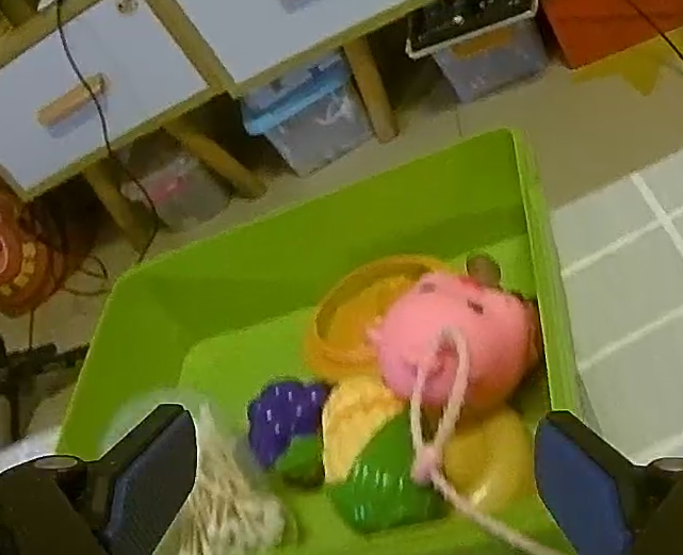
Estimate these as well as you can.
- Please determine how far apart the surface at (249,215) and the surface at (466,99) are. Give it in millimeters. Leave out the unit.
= 363
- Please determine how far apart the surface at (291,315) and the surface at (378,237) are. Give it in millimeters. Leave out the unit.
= 78
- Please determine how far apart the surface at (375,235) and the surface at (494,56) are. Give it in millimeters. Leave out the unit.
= 706
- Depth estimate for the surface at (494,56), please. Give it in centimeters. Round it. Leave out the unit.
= 103
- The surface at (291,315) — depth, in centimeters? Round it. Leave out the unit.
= 46
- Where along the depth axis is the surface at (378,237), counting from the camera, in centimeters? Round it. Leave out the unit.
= 41
